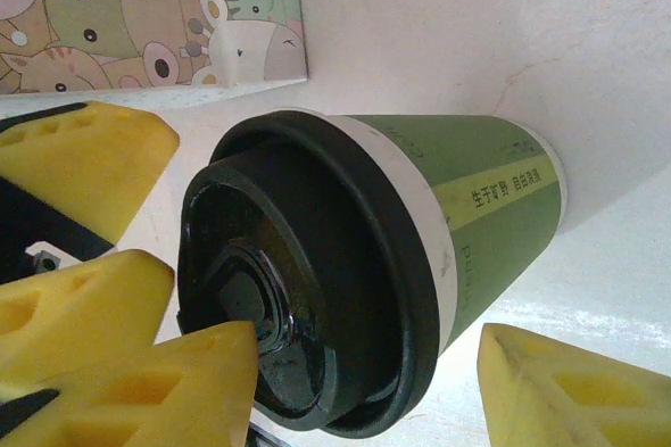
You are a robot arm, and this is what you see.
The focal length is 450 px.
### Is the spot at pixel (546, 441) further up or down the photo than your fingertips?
down

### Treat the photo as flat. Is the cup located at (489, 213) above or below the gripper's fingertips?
above

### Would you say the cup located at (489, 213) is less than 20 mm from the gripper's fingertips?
no

